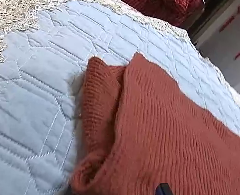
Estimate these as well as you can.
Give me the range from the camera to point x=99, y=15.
About 33.0 cm.
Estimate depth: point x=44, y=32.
About 21.1 cm.
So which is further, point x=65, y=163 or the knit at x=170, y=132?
The knit at x=170, y=132.
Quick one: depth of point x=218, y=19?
About 309.2 cm.
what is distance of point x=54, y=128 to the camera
About 13.8 cm.
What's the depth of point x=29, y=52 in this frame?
About 17.6 cm.
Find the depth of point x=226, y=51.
About 268.1 cm.
